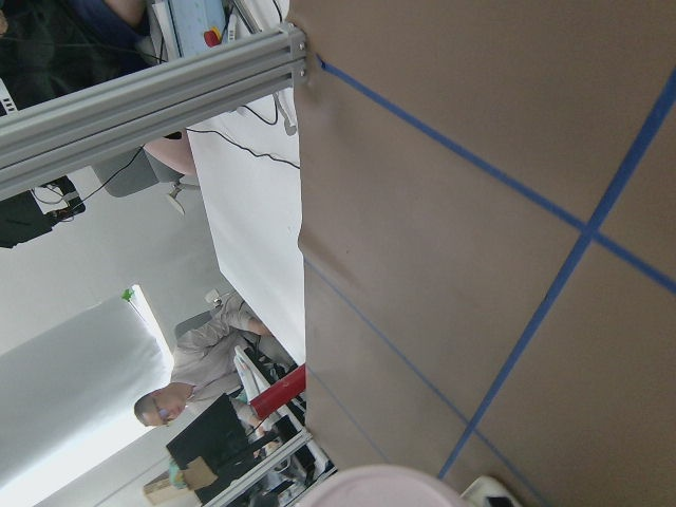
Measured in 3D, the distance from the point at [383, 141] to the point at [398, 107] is 53 mm.
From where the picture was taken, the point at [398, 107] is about 507 mm away.
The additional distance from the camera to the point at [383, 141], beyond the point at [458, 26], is 148 mm.
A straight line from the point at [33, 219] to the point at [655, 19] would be 1282 mm long.
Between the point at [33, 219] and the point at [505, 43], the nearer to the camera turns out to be the point at [505, 43].
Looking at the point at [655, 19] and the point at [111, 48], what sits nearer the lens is the point at [655, 19].
